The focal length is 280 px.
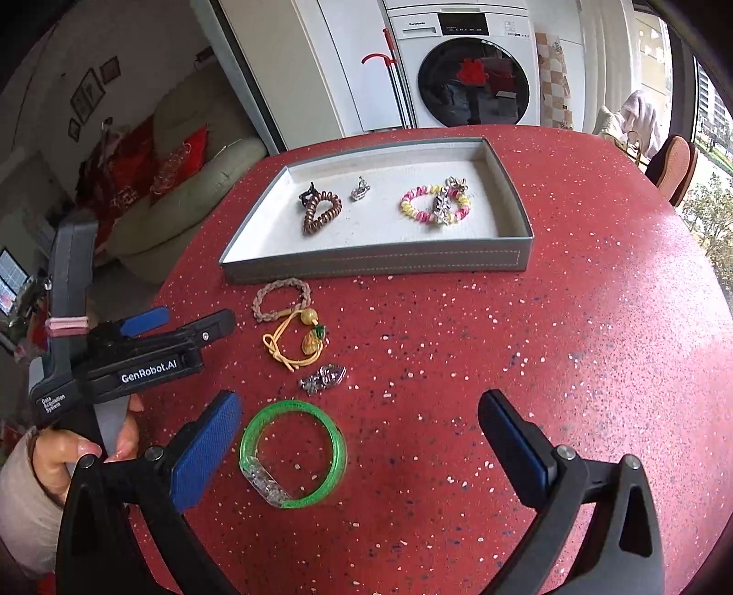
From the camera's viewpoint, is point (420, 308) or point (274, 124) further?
point (274, 124)

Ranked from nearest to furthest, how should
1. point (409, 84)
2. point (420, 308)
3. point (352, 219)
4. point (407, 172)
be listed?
point (420, 308)
point (352, 219)
point (407, 172)
point (409, 84)

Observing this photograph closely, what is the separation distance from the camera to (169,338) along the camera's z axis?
5.64 inches

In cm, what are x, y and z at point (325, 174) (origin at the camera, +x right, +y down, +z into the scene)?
(-5.0, -20.5, 38.2)

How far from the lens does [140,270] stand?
115.9 cm

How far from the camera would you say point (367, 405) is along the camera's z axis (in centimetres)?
18.2

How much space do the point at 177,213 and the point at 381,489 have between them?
119.6 cm

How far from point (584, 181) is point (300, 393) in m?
0.42

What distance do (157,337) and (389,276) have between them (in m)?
0.19

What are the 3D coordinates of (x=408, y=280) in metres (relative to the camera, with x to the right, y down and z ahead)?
(0.042, -0.027, 0.233)

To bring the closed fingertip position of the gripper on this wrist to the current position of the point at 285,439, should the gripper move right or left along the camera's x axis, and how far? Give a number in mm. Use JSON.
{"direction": "left", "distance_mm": 53}

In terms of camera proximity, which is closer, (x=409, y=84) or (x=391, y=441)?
(x=391, y=441)

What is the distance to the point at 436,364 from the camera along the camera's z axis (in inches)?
7.28

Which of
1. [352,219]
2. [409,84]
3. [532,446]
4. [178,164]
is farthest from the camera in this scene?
[178,164]

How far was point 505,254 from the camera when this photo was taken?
7.64 inches

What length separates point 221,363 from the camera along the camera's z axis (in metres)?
0.24

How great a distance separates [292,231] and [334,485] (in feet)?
0.89

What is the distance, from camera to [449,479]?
139mm

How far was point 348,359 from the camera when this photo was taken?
206 millimetres

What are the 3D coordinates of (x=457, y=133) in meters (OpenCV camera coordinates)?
(0.170, -0.309, 0.394)

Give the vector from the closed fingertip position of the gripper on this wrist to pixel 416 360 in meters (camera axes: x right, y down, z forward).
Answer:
(0.039, -0.003, 0.061)

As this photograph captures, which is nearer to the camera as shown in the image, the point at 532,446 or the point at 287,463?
the point at 532,446

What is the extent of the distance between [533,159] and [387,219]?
0.824ft

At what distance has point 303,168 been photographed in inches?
14.94

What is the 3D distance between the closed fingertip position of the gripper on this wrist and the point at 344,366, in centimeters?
7.5

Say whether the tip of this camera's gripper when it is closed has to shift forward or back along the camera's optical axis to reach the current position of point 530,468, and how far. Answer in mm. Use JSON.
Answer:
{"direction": "back", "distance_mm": 67}

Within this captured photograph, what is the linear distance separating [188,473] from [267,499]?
0.11m
